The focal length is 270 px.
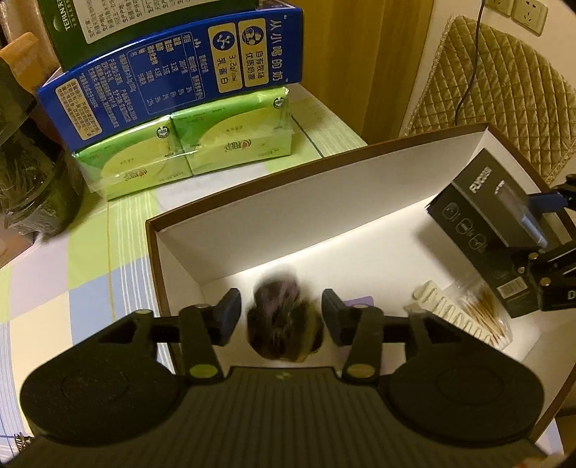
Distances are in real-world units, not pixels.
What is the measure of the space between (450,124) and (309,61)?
39.6 centimetres

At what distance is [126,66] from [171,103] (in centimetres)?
6.7

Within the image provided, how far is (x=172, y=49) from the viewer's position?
0.627 feet

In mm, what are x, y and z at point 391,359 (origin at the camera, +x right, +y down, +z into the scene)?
(94, 113, 202)

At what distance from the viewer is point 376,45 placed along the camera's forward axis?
1.662 ft

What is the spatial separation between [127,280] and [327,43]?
21.61 inches

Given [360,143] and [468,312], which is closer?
[468,312]

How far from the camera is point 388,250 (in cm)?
26.5

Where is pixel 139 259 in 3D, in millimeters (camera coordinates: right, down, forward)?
(-160, 33, 268)

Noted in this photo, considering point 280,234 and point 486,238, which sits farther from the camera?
point 280,234

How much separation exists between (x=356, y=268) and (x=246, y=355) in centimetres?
13.3

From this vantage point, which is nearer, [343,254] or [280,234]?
[280,234]

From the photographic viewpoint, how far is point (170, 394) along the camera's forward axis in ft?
0.161

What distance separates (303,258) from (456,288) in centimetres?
17.0

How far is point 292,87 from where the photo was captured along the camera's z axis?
43.6 centimetres

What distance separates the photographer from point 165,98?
0.231 m

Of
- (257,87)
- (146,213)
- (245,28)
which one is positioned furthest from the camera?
(146,213)

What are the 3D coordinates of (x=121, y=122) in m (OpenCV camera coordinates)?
(-0.170, -0.113, 0.231)

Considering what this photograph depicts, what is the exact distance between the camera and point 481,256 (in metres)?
0.159

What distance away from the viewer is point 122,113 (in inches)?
8.78

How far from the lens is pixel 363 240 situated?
0.891ft

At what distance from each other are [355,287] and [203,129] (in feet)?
0.744

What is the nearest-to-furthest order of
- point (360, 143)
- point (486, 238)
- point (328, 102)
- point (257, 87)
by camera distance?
point (486, 238) → point (257, 87) → point (360, 143) → point (328, 102)
